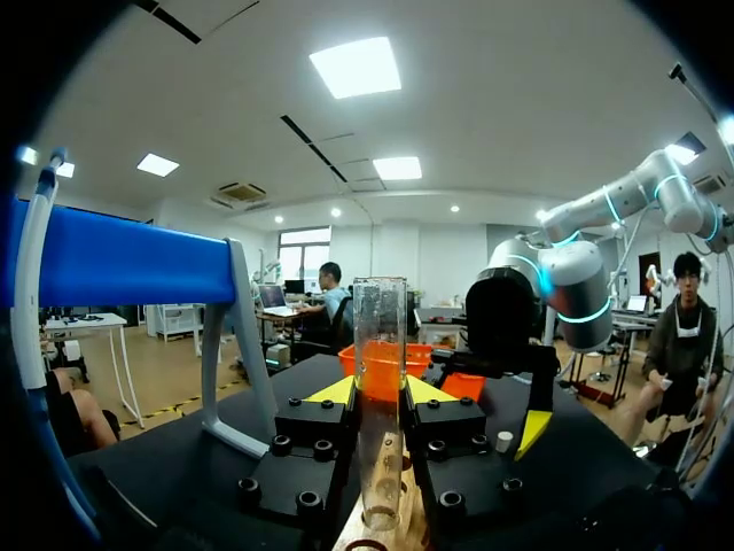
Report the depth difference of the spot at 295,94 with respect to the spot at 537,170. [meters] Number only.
-1.02
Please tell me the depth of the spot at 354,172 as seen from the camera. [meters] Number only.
3.22
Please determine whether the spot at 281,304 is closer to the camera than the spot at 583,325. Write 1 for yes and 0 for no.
0
